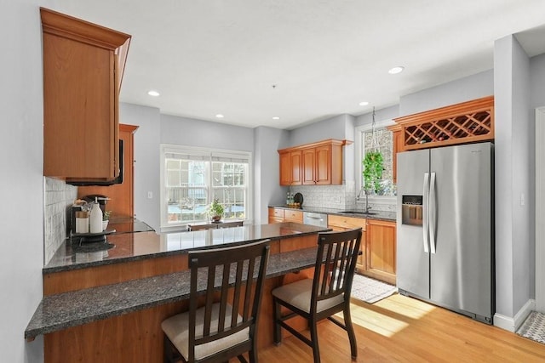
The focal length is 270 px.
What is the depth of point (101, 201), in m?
3.299
